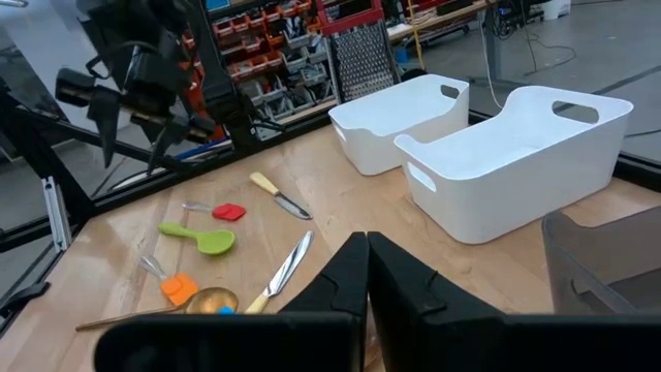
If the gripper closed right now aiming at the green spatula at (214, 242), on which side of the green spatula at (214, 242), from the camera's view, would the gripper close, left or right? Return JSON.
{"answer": "right"}
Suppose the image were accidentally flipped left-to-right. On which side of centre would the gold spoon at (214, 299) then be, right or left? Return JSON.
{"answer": "right"}
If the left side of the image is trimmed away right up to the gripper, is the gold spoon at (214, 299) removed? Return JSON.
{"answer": "yes"}
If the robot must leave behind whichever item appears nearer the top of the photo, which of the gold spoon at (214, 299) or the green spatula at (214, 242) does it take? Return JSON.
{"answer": "the gold spoon"}
